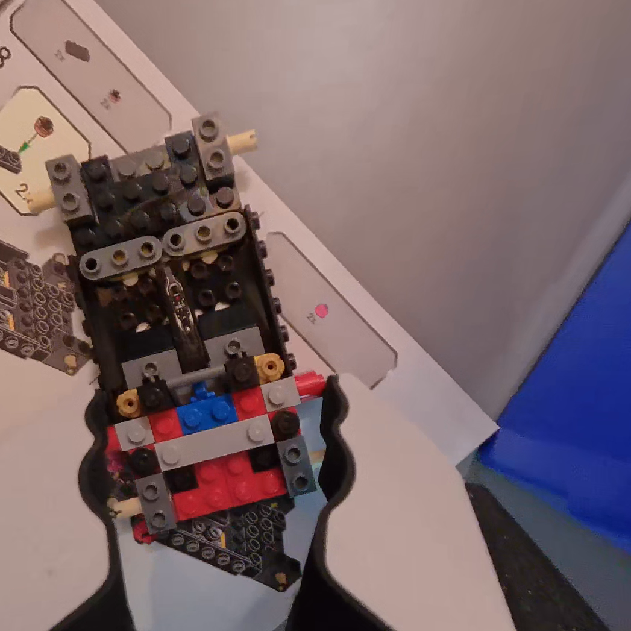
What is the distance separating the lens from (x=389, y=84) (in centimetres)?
16.7

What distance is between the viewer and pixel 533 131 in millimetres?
172

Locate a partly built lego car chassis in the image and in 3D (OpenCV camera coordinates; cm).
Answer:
(175, 293), at (-4.0, -0.4, 13.5)

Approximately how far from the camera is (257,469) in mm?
133

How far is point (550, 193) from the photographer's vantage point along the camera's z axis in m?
0.17

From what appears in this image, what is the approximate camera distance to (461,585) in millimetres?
70

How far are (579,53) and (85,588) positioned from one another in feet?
0.63

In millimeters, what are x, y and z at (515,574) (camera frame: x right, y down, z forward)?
(30, 40, 73)

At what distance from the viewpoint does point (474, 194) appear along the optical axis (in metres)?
0.17

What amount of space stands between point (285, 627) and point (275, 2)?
0.19 m

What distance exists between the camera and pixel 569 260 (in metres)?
0.17

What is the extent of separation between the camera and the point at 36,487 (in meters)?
0.08

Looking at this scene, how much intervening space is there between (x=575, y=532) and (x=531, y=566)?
0.320ft

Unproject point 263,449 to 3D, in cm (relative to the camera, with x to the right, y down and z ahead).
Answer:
(-1.6, 4.0, 13.4)
